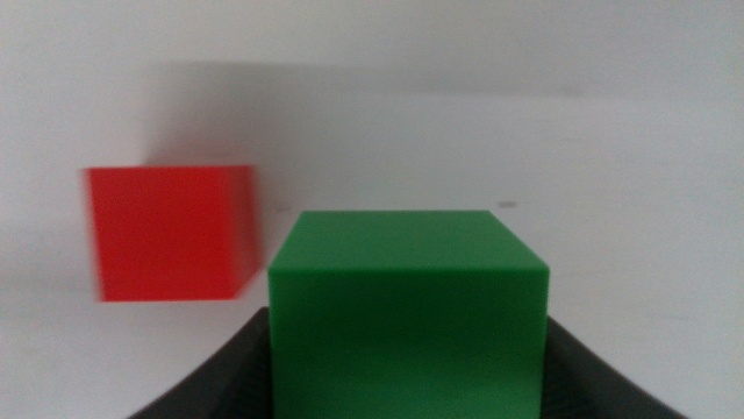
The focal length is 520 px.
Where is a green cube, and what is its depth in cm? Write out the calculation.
Position in the image: (409, 289)
Endpoints: (270, 314), (545, 314)
Size in pixels = 545 - 270 = 275 px
Actual size ≈ 5.6 cm
Distance = focal length * actual size / size in pixels = 520 * 5.6 / 275 = 10.6 cm
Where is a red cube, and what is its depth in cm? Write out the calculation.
Position in the image: (174, 214)
Endpoints: (172, 167), (175, 299)
Size in pixels = sqrt((175 - 172)^2 + (299 - 167)^2) = 132 px
Actual size ≈ 4.6 cm
Distance = focal length * actual size / size in pixels = 520 * 4.6 / 132 = 18.1 cm
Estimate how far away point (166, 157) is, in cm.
23.8
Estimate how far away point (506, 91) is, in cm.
23.7
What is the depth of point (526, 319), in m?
0.109
